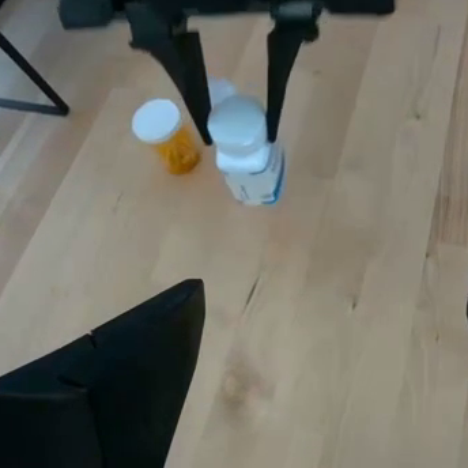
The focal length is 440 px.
To reach the orange bottle at (x=161, y=129), which way would the white bottle at (x=249, y=155) need to slide across the image, right or left?
a: left
b: right
a: left
Is the measured width of the white bottle at (x=249, y=155) below 0.06 m?
a: Yes
b: No
a: Yes
